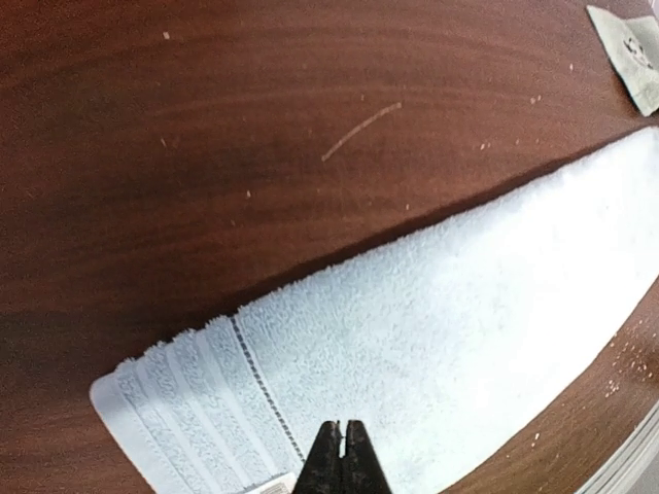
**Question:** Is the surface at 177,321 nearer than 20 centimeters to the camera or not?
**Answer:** Yes

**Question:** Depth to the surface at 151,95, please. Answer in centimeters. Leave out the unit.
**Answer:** 12.8

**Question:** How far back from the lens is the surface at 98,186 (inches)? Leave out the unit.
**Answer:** 4.8

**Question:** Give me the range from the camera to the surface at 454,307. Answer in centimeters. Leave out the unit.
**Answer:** 17.6

